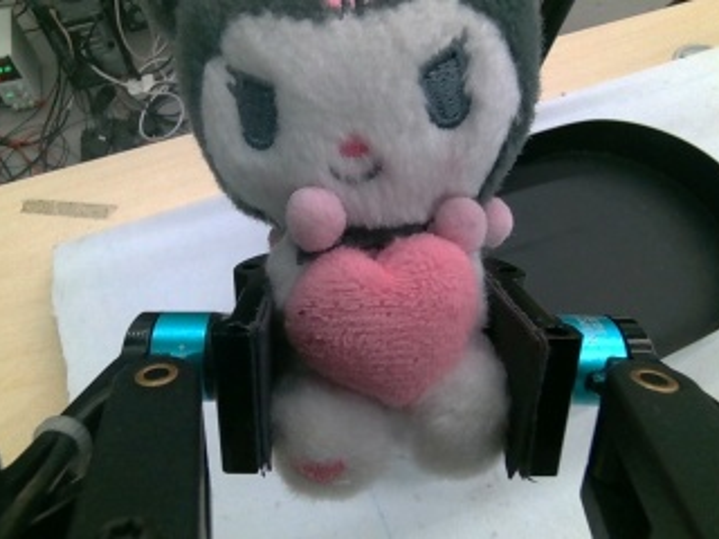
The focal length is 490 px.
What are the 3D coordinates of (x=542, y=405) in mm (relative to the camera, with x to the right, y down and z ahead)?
(27, 20, 74)

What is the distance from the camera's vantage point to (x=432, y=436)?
0.080m

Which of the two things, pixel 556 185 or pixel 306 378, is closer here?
pixel 306 378

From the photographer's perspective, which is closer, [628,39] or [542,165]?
[542,165]

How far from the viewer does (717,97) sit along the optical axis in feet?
1.324

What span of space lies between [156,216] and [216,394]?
26.8cm

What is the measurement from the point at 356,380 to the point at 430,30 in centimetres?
4.9

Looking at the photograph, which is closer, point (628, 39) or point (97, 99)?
point (628, 39)

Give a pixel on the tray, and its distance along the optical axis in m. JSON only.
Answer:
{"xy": [636, 245], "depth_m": 0.324}

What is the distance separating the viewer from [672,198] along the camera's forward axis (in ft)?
1.131

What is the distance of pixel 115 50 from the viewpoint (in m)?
1.239

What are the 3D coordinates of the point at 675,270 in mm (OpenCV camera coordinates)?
(197, 1, 316)

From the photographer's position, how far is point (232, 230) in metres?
0.311

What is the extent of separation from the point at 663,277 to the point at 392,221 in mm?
305

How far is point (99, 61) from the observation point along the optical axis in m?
1.226

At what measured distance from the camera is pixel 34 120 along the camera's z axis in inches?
47.86

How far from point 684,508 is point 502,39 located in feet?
0.179

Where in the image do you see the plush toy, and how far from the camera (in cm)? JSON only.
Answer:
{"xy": [362, 225], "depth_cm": 7.0}

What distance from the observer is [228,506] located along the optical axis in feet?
0.762
